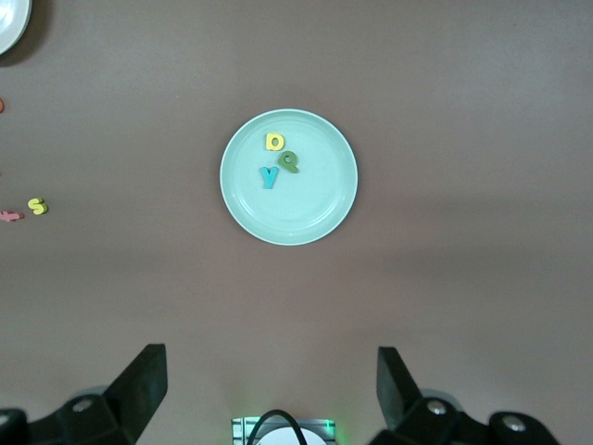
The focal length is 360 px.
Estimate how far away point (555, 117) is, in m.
0.513
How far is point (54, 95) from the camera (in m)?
0.512
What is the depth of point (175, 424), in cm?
67.9
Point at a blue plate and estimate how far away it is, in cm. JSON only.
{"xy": [284, 208], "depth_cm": 55.3}
